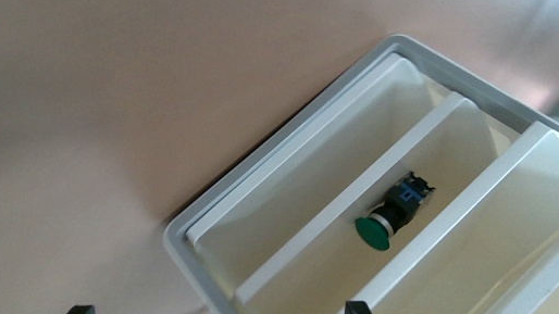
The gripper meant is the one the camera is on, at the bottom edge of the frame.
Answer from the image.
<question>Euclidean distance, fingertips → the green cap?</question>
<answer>Approx. 246 mm.</answer>
